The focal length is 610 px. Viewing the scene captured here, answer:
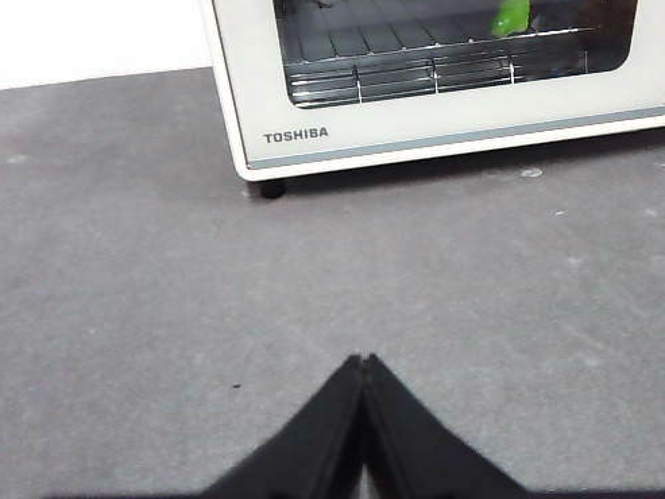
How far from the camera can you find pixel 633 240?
13.90 inches

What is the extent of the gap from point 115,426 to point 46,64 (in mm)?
583

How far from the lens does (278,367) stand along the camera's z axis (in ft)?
0.991

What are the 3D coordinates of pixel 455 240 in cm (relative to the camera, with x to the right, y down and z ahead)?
(7.6, -0.5, 37.5)

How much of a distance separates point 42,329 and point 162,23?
476mm

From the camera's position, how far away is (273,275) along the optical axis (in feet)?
1.199

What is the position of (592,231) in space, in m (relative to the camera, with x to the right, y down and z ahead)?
(0.159, -0.011, 0.367)

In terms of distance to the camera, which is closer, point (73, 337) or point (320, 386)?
point (320, 386)

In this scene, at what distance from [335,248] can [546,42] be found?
7.40 inches

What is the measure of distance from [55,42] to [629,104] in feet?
2.020

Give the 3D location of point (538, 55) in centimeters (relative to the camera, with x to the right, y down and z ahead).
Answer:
(13.2, -12.4, 38.9)

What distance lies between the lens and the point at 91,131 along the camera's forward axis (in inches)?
23.31

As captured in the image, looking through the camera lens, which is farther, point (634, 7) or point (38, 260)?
point (38, 260)

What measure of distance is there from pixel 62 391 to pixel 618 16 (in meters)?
0.383

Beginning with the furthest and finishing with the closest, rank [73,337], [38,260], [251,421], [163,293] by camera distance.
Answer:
[38,260], [163,293], [73,337], [251,421]

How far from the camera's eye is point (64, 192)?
0.488 meters

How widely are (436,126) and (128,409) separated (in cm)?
25.5

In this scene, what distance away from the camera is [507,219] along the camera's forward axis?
387mm

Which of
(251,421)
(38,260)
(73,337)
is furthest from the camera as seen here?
(38,260)

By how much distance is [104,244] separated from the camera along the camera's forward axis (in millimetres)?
416

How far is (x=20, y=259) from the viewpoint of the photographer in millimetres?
410

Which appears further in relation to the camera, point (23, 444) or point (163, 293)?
point (163, 293)

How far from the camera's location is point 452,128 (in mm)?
409
